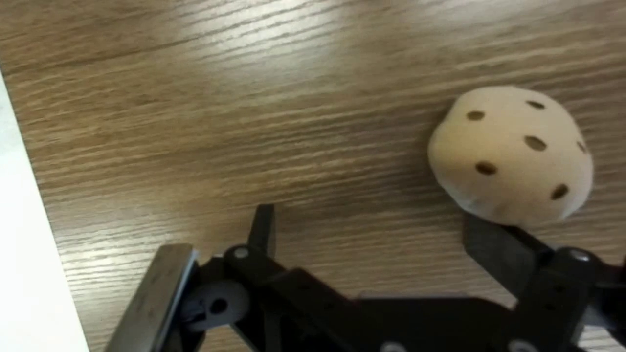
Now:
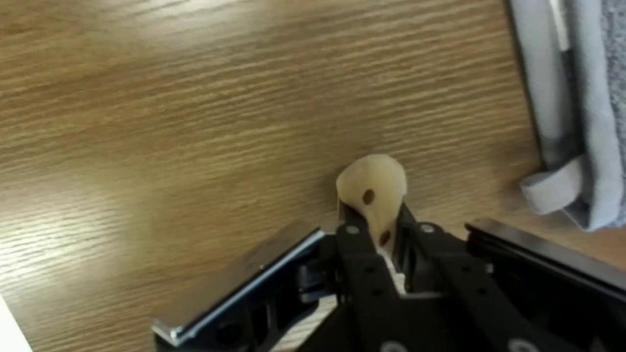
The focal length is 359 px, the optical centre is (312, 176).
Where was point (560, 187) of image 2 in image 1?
out of view
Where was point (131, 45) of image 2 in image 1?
[250, 121]
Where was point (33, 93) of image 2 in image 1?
[150, 162]
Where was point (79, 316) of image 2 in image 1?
out of view
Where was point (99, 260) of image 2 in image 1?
hidden
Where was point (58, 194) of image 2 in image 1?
hidden
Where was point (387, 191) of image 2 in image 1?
moved
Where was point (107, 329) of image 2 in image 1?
out of view
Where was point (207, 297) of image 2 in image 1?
on the gripper
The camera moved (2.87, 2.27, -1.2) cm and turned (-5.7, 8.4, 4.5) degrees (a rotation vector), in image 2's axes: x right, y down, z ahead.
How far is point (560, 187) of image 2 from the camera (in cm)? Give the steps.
In image 1: out of view, so can't triangulate
Depth: about 16.8 cm
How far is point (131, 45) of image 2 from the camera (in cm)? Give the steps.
In image 1: (250, 121)
Lens distortion: small
Corrected for the turn = (250, 121) rotated by (5.7, -8.4, -4.5) degrees = (186, 88)
Parallax in x = 186 - 131 = 55 px
Pixels from centre = 186 - 312 = -126 px
Depth = (focal length * move right - pixels from centre * move ahead) / parallax = (359 * 2.87 - (-126) * (-1.2)) / 55 = (1030.33 - 151.2) / 55 = 879.13 / 55 = 16.0 cm
